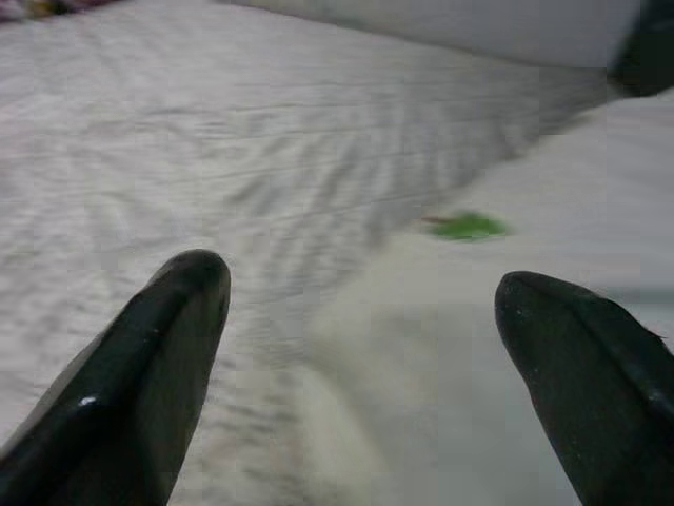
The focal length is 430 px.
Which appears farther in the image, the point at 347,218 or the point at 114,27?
the point at 114,27

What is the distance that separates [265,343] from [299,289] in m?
0.062

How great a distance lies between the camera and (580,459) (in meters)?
0.072

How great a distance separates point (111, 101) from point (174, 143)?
158mm

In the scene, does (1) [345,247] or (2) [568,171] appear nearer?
(2) [568,171]

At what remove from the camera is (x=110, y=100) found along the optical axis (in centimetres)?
59.6

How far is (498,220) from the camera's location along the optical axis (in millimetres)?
242

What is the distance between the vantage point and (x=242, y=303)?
1.081 feet

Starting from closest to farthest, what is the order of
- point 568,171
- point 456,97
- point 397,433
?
point 397,433
point 568,171
point 456,97

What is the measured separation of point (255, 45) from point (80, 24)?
354mm

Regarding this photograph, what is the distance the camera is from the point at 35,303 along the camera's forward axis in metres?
0.300

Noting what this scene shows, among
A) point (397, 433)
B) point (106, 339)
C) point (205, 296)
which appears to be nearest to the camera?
point (106, 339)

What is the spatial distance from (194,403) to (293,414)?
194 mm

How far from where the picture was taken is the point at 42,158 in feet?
1.489

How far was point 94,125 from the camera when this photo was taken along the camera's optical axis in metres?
0.529

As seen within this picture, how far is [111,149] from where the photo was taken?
0.490 meters

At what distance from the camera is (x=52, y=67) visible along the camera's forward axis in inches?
26.11

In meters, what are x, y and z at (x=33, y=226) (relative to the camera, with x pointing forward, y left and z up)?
(0.365, 0.263, 0.020)

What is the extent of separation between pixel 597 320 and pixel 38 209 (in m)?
0.448

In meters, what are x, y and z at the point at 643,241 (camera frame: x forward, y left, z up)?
(0.204, -0.146, 0.004)

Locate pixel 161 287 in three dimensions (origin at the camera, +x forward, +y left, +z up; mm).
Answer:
(77, 32, -7)

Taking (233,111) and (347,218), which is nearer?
(347,218)

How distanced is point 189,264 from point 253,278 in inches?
10.53
